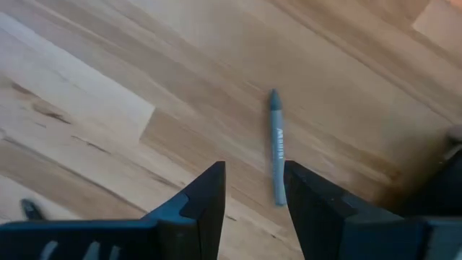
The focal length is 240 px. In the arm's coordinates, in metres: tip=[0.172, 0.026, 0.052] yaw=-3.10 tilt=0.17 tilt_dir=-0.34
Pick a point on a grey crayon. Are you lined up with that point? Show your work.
Grey crayon: pixel (275, 100)
Spot straight below the gripper: (264, 130)
Offset right in the image ≈ 0.007 m
Offset up in the image ≈ 0.023 m
Image right, in the arm's axes = (cos(yaw), sin(yaw)) = (cos(-3.10), sin(-3.10)) = (-0.999, -0.042)
Image up, in the arm's axes = (-sin(yaw), cos(yaw)) = (0.042, -0.999)
Move = offset right × image right + offset up × image up = 0.007 × (-0.999, -0.042) + 0.023 × (0.042, -0.999) = (-0.006, -0.023) m
Target = tip + move = (0.172, 0.026) + (-0.006, -0.023) = (0.166, 0.003) m
Length of the move = √((-0.006)² + (-0.023)²) = 0.024 m
Lined up (within 0.02 m)? 0.024 ≥ 0.02, so no
